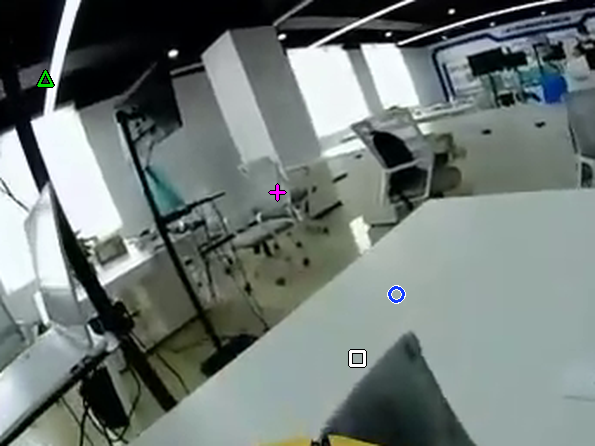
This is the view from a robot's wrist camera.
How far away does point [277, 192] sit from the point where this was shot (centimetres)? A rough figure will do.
321 cm
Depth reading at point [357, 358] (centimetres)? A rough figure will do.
43 cm
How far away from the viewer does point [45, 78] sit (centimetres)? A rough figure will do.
303 cm
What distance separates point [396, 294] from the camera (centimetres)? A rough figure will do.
55 cm
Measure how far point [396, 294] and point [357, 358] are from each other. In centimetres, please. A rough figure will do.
15 cm
